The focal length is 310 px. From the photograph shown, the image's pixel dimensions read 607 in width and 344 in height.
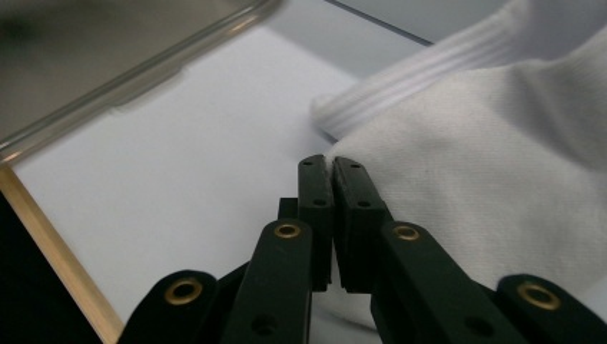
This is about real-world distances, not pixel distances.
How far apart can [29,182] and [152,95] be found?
70mm

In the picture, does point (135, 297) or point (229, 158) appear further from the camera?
point (229, 158)

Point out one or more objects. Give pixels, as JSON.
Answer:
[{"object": "crumpled white sock", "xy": [464, 165]}]

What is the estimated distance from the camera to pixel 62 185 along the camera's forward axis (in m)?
0.14

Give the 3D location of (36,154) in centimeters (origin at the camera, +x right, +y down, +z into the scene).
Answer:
(-13.4, -0.9, 15.5)

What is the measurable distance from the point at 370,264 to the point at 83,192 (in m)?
0.13

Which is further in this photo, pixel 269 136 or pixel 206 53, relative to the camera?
pixel 206 53

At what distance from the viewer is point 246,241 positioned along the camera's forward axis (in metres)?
0.12

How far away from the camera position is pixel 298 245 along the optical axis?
0.07 metres

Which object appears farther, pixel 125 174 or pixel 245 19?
pixel 245 19

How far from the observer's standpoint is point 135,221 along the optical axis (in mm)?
128

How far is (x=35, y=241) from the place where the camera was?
12.9cm

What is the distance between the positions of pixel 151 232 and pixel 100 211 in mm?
28

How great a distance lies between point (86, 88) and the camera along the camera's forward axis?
17.3cm

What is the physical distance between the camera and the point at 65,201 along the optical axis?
0.14m

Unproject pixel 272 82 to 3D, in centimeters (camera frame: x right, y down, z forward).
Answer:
(-1.6, -4.7, 16.5)

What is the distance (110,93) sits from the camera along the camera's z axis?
166mm

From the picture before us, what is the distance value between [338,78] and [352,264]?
11.1cm
